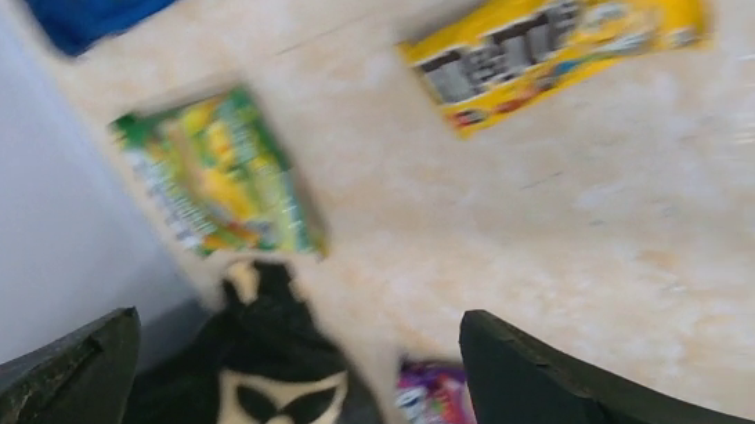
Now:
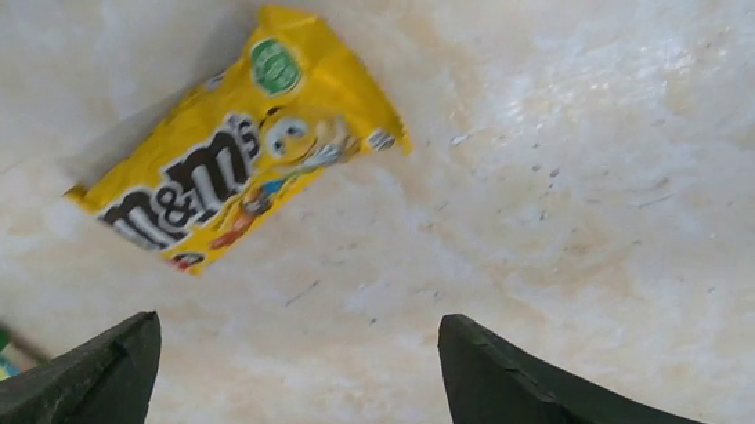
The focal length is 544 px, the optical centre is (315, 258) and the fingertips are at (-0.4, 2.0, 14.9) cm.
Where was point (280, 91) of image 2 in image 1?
out of view
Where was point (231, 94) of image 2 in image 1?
out of view
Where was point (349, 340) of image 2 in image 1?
[566, 237]
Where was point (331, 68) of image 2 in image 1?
out of view
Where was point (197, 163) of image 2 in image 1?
[516, 33]
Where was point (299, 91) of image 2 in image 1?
out of view
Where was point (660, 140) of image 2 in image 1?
out of view
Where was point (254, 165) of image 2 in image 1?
[567, 39]
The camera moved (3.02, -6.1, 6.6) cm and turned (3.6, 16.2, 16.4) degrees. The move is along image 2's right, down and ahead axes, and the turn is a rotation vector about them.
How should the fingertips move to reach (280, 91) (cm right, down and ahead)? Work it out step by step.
Same point in image 1: out of view, so can't triangulate
Depth by eye ≈ 15.8 cm
Right of the camera = (x − centre x) × depth / focal length = (280 − 315) × 15.8 / 544 = -1.0 cm
Down from the camera = (y − centre y) × depth / focal length = (91 − 258) × 15.8 / 544 = -4.9 cm
From the fingertips = (right, down, depth) − fingertips = (-1.0, -4.9, 15.8) − (-0.4, 2.0, 14.9) = (-0.6, -6.9, 0.9) cm
Would closing now pinch that exact spot? no
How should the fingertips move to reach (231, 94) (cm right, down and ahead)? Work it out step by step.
Same point in image 1: out of view, so can't triangulate
Depth by eye ≈ 16.6 cm
Right of the camera = (x − centre x) × depth / focal length = (231 − 315) × 16.6 / 544 = -2.6 cm
Down from the camera = (y − centre y) × depth / focal length = (94 − 258) × 16.6 / 544 = -5.0 cm
From the fingertips = (right, down, depth) − fingertips = (-2.6, -5.0, 16.6) − (-0.4, 2.0, 14.9) = (-2.2, -7.0, 1.7) cm
Would closing now pinch that exact spot? no
